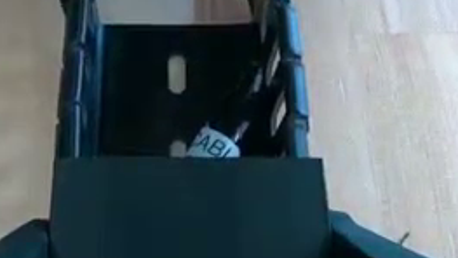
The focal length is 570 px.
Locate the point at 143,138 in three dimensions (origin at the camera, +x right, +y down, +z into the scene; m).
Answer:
(-0.023, 0.003, 0.152)

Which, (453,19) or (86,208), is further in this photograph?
(453,19)

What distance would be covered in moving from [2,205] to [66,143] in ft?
0.18

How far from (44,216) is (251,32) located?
0.257ft

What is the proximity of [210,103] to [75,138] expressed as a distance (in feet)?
0.20

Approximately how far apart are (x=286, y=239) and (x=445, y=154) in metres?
0.08

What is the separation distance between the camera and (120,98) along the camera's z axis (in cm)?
15.6

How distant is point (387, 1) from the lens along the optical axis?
0.18 meters

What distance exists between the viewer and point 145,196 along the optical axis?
9.2 centimetres

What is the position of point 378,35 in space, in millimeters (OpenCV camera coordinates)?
(43, -27, 176)

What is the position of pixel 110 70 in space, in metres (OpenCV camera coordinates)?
(-0.034, -0.017, 0.159)

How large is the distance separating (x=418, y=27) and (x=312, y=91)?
0.04 metres

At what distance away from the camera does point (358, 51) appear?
0.566 ft

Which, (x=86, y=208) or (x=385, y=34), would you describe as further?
(x=385, y=34)

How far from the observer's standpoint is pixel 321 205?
96 millimetres

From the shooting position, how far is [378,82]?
168 mm

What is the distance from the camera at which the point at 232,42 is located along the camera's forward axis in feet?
0.55

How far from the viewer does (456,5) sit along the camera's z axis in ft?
0.60

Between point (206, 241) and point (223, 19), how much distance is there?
0.318 ft

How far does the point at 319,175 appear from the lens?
9.8cm
